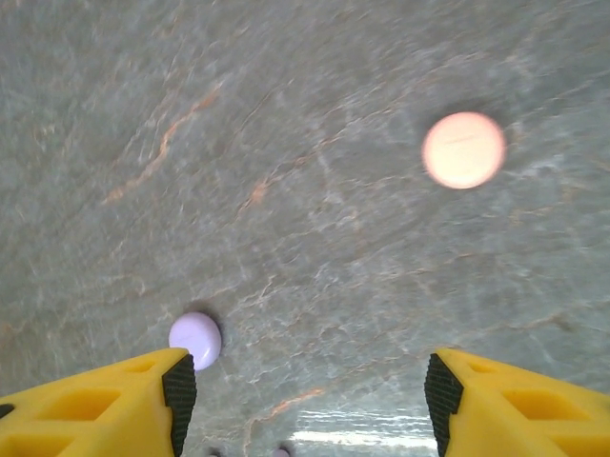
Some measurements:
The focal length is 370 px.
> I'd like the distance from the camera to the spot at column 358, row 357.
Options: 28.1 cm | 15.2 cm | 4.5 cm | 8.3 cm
28.1 cm
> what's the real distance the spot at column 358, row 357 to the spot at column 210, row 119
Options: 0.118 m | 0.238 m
0.238 m
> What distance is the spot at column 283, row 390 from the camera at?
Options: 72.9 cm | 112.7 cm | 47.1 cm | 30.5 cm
30.5 cm
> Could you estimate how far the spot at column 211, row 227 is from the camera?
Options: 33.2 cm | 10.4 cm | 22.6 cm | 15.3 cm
33.2 cm
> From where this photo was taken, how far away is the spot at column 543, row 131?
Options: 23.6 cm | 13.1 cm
23.6 cm
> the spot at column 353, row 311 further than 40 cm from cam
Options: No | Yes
No
